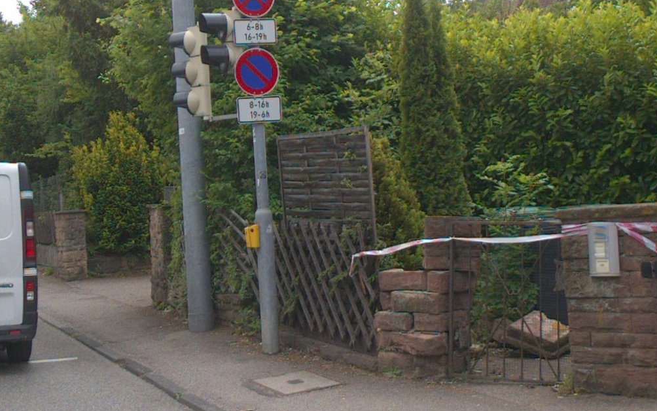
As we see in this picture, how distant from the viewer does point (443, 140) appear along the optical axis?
10.1 metres

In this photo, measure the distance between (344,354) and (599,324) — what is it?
2422 millimetres

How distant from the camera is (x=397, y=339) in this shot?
27.3 feet

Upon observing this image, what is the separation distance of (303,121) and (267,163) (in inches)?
22.9

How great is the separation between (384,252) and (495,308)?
1.62 metres

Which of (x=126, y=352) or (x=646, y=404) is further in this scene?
(x=126, y=352)

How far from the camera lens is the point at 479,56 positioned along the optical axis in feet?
39.2

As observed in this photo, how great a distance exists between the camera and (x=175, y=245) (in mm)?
13581

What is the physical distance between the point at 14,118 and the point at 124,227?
24.8 feet

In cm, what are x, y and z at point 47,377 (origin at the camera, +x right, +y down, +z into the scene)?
(-252, 148, 932)

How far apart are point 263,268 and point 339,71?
345cm

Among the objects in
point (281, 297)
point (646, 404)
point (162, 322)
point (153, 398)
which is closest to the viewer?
point (646, 404)

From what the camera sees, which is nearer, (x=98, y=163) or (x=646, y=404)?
(x=646, y=404)

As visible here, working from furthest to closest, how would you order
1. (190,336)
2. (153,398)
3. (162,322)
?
(162,322) → (190,336) → (153,398)

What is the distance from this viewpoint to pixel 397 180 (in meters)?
9.41

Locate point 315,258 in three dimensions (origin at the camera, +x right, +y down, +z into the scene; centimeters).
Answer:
(-12, 45, 953)

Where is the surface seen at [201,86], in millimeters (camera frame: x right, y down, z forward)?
(-1204, -1076, 9985)

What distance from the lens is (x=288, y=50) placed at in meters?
11.7

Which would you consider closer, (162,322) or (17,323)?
(17,323)

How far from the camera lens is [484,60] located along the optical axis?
38.1 feet

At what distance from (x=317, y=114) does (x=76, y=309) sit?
4.74 m

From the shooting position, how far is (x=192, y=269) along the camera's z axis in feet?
36.7

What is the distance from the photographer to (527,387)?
7589mm
